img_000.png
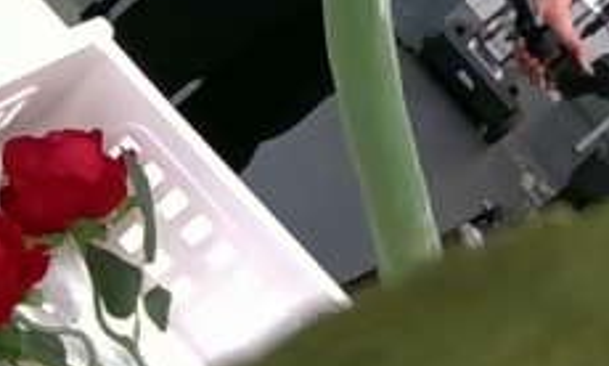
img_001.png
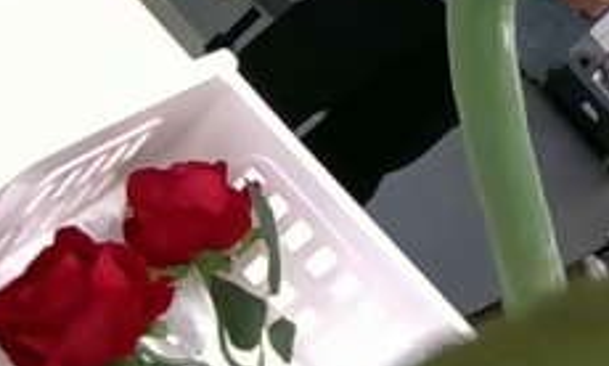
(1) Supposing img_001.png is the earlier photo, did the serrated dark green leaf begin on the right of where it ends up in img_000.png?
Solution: yes
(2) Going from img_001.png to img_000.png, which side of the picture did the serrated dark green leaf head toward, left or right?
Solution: left
